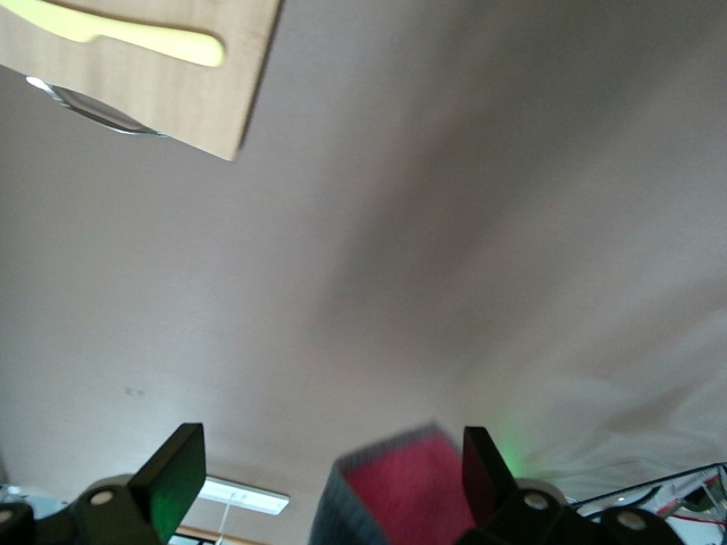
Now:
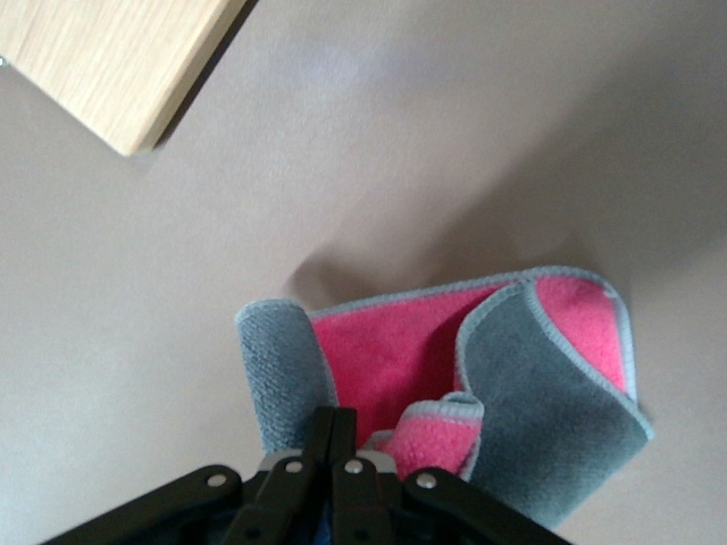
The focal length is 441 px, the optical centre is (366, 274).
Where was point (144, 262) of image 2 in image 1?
[251, 207]
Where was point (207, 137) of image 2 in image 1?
[261, 140]
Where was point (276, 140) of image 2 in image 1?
[293, 132]
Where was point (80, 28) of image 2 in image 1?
[194, 115]
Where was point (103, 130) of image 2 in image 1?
[216, 153]
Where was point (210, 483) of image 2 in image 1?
on the gripper
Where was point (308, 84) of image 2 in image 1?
[299, 103]
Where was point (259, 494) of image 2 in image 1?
on the gripper
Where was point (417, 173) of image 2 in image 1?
[364, 127]
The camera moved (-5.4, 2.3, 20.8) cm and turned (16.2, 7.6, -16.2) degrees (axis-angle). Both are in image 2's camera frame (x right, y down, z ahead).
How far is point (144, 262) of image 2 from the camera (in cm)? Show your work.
Same point in image 1: (251, 207)
Lens distortion: small
With the camera's turn undone = (251, 207) rotated by (-16.2, -7.6, 16.2) degrees = (195, 292)
Shift in x = 195 - 144 = 51 px
Pixels from centre = 195 - 366 = -171 px
Depth = (focal length * move right - pixels from centre * move ahead) / shift = (441 * (-5.4) - (-171) * 20.8) / 51 = (-2381.4 - (-3556.8)) / 51 = 1175.4 / 51 = 23.0 cm
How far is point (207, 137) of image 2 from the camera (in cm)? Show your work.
Same point in image 1: (261, 140)
Lens distortion: small
With the camera's turn undone = (261, 140) rotated by (-16.2, -7.6, 16.2) degrees = (229, 233)
Shift in y = 233 - 137 = 96 px
Pixels from centre = 233 - 274 = -41 px
Depth = (focal length * move down - pixels from centre * move ahead) / shift = (441 * 2.3 - (-41) * 20.8) / 96 = (1014.3 - (-852.8)) / 96 = 1867.1 / 96 = 19.4 cm
